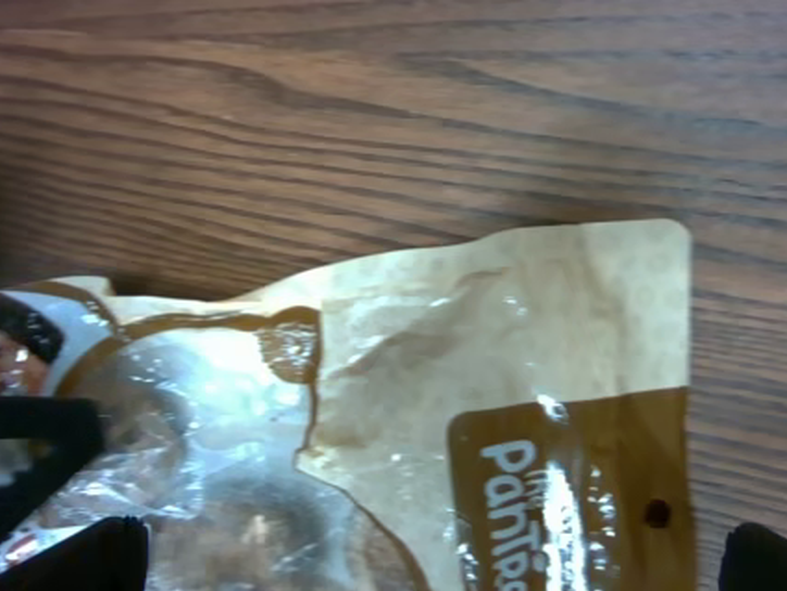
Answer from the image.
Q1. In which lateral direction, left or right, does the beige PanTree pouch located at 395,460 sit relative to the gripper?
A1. left

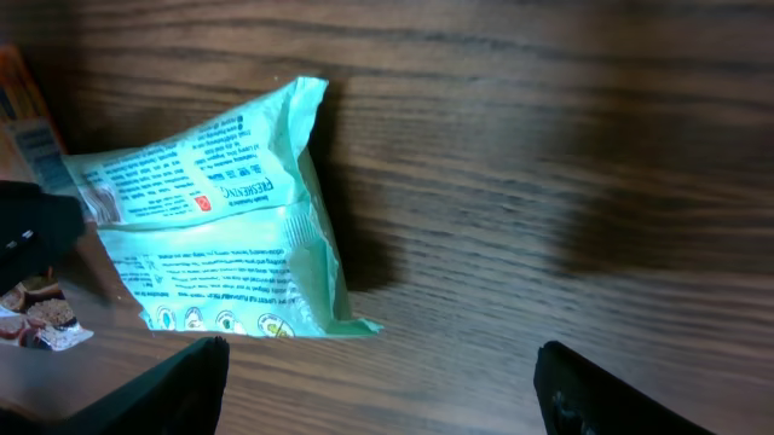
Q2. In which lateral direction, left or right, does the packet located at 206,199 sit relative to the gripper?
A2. left

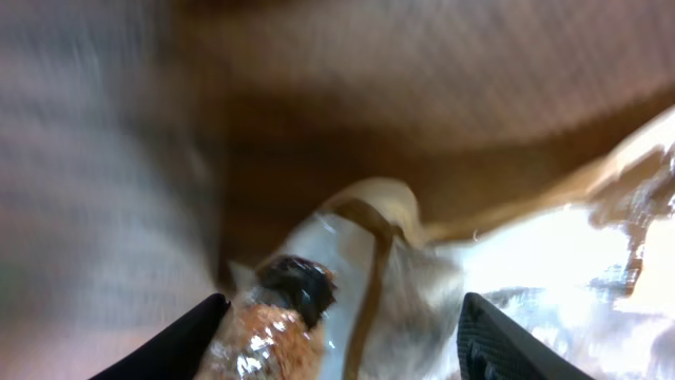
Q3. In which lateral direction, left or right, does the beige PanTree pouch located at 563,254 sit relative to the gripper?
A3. right

